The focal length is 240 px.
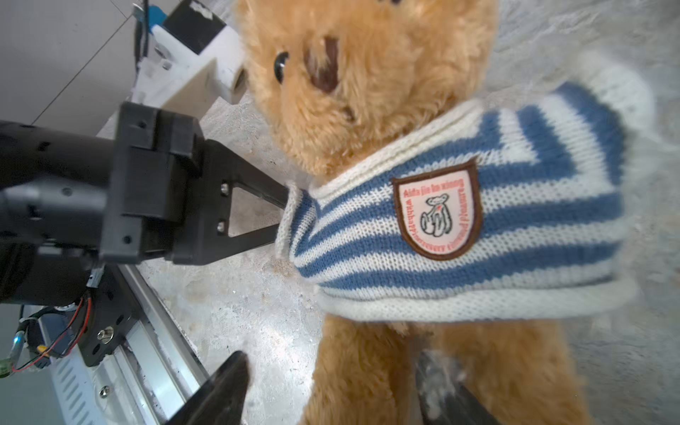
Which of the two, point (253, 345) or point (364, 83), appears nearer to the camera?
point (364, 83)

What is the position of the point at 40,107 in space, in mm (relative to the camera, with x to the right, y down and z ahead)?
(-484, -194, 406)

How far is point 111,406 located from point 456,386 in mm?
318

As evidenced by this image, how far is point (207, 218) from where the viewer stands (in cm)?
13.9

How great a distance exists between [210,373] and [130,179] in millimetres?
183

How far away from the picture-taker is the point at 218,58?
150 mm

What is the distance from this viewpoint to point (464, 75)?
0.09m

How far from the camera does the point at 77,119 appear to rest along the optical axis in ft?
1.45

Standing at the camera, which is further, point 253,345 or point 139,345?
point 139,345

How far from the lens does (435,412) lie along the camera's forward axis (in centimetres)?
7.3

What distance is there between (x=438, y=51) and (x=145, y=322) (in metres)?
0.33

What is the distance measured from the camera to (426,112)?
9.6 centimetres

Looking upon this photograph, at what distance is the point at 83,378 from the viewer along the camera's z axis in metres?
0.26

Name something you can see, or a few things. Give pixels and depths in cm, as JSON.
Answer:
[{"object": "shirt", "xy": [441, 220], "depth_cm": 8.7}]

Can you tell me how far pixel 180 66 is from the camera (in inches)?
5.70

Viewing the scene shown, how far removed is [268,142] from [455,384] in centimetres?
27.9

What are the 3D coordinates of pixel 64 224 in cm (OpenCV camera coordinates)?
(-12.3, -0.2, 11.2)

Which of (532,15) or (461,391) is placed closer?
(461,391)
